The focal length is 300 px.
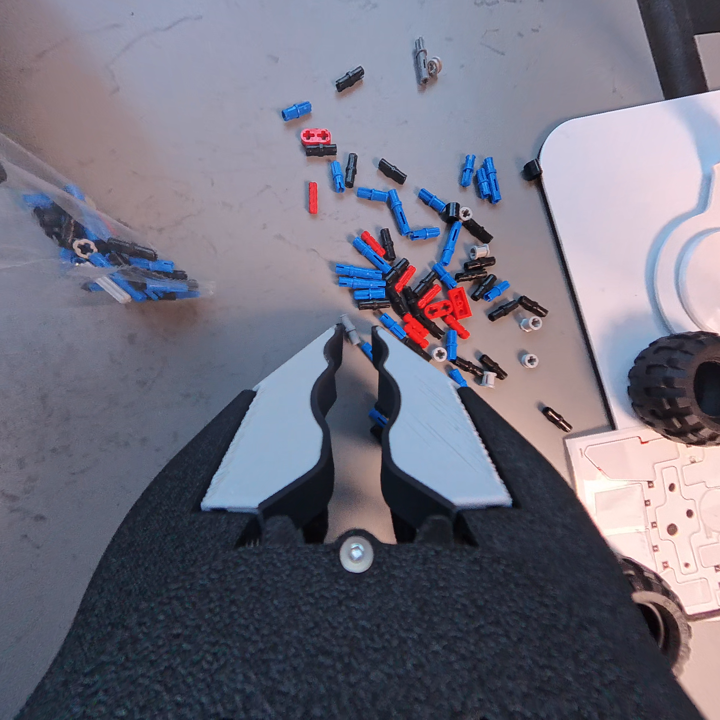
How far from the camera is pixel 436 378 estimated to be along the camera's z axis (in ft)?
0.326

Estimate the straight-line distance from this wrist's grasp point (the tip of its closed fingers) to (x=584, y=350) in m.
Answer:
0.126

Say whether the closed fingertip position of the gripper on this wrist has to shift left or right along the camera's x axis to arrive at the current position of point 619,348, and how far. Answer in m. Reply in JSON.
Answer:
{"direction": "right", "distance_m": 0.143}

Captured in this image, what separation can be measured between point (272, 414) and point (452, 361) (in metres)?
0.103

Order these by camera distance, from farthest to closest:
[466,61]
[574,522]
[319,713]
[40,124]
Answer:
[466,61] > [40,124] > [574,522] > [319,713]

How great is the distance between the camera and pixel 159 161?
15.1cm

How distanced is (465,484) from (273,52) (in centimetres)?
22.3

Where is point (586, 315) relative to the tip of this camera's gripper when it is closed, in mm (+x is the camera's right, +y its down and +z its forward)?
(124, -10, 13)

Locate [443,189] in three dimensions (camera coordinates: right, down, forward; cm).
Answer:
(4.5, -9.3, 16.5)

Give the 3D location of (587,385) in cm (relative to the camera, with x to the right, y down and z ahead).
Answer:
(12.6, 1.4, 16.7)

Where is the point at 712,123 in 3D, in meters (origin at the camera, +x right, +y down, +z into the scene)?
(0.210, -0.141, 0.180)

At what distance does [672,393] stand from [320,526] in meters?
0.178

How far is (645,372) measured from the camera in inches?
5.95

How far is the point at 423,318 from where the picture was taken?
0.156 m

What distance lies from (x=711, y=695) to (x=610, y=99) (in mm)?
337

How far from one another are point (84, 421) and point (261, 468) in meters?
0.126

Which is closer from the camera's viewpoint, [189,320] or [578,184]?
[189,320]

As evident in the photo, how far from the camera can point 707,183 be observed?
0.582 ft

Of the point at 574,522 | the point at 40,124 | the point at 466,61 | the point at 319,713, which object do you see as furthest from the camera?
the point at 466,61

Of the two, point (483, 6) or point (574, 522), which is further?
point (483, 6)

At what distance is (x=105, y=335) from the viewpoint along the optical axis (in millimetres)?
144

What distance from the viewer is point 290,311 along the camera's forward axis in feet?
0.504

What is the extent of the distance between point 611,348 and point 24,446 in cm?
29.5

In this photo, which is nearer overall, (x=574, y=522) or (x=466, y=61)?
(x=574, y=522)

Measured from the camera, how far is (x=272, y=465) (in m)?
0.071

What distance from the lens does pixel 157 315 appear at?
147 millimetres

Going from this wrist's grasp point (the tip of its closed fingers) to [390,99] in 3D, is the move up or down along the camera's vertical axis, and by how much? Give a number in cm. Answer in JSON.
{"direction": "up", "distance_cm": 12.8}
